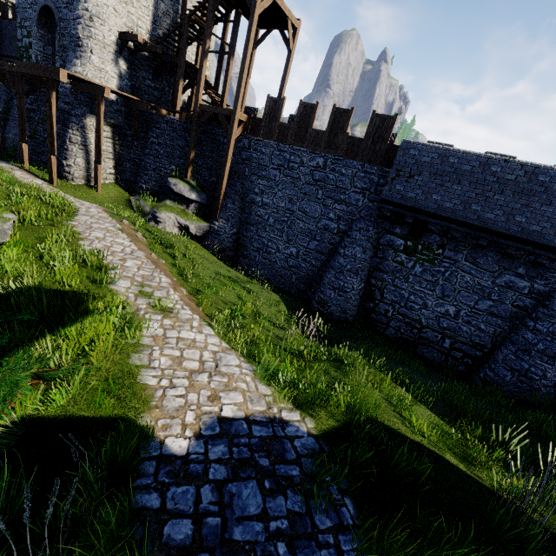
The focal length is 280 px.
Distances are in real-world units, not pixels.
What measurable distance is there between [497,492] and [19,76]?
26.6m

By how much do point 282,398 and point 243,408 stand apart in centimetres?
80

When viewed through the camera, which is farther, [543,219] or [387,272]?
[387,272]

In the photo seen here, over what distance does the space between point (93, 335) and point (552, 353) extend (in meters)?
14.4

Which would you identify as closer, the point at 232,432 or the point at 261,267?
the point at 232,432

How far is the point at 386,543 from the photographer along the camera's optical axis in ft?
11.0

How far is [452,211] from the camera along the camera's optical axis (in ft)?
38.2

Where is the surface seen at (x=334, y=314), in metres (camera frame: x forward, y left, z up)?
(13.90, -2.84, -1.85)

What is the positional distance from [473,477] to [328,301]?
9.32 metres

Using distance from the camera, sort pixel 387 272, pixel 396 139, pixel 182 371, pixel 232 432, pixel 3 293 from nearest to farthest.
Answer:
pixel 232 432 < pixel 182 371 < pixel 3 293 < pixel 387 272 < pixel 396 139

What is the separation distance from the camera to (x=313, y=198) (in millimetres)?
15102

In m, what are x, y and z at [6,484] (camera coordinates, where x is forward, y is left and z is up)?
(2.75, 2.68, -2.04)

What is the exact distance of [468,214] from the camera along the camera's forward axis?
11.4m

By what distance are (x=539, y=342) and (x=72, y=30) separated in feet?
95.3

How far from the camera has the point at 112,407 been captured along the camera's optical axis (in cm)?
420

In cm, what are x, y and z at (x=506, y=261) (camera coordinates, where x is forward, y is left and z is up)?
(1128, -929, 69)

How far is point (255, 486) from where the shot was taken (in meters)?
3.71

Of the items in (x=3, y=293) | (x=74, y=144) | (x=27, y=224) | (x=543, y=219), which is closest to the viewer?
(x=3, y=293)

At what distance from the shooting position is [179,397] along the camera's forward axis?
468 centimetres

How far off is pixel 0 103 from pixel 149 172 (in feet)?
48.5

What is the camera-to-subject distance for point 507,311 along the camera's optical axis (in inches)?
460

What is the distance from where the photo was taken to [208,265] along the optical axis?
14.7 meters

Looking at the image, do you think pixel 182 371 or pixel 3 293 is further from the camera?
pixel 3 293
